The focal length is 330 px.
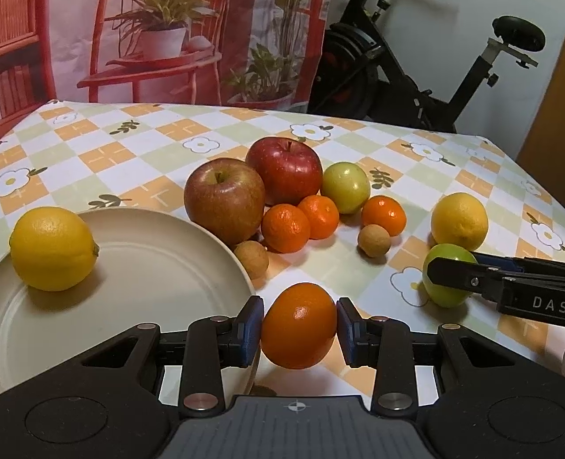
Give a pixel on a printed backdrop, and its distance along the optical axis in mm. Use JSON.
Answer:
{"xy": [163, 16], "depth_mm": 733}

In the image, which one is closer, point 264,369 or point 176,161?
point 264,369

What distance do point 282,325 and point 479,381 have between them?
9.6 cm

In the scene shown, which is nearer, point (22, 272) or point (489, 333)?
point (22, 272)

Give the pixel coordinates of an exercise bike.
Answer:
(405, 99)

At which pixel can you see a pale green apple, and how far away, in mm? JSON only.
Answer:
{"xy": [345, 187], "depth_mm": 300}

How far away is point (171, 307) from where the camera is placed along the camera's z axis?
21.2cm

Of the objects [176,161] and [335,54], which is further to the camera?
[335,54]

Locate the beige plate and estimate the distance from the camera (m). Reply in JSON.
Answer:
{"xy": [137, 295], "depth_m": 0.215}

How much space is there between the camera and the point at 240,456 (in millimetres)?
48

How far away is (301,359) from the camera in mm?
146

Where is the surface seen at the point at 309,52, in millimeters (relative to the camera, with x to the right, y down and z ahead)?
(108, -748, 1257)

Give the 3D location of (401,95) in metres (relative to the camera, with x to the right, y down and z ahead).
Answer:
(0.498, -0.564, 1.250)

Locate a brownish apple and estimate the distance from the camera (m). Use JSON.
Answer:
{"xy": [224, 200], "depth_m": 0.235}

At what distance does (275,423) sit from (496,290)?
7.03 inches

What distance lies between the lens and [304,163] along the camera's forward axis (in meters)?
0.287

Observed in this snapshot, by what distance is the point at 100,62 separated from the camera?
0.682 m

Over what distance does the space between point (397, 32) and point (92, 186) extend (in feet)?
5.324

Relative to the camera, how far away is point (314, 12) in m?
1.131

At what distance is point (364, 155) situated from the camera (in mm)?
439

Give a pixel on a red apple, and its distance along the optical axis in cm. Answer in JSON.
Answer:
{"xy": [284, 169], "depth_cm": 28.0}

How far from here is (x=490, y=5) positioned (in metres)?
0.997

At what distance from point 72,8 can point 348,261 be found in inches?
32.20
